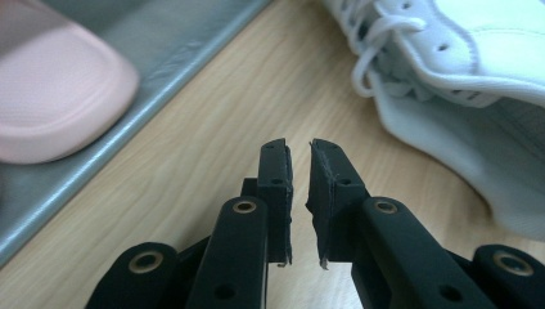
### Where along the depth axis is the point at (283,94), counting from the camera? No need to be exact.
The point at (283,94) sits 20cm from the camera.

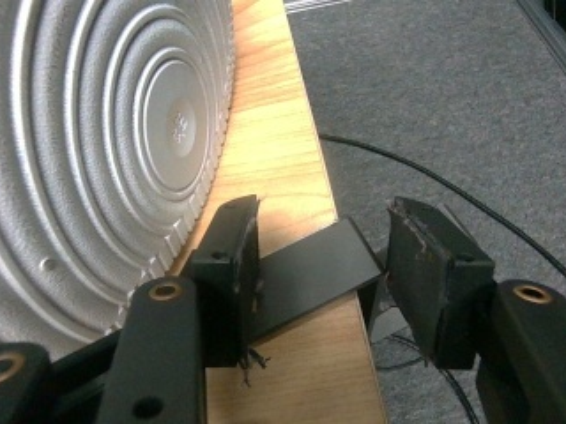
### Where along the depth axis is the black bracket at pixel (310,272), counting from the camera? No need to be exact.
The black bracket at pixel (310,272) sits 11cm from the camera.

